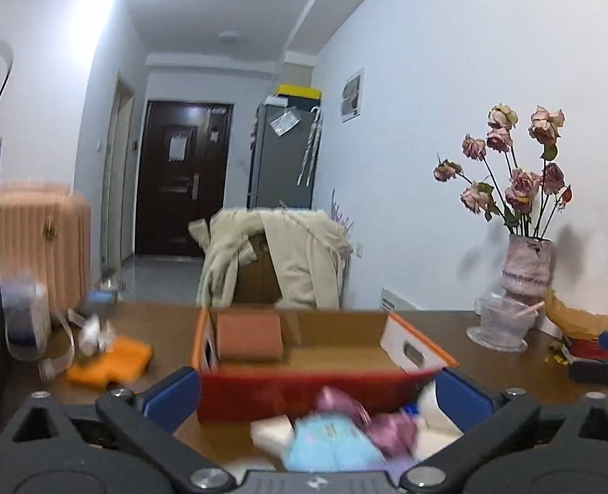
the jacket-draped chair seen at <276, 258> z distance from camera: 132 cm
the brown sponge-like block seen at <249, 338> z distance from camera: 54 cm
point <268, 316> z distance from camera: 58 cm
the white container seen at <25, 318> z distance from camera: 45 cm
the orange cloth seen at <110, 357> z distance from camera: 46 cm
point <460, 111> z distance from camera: 126 cm
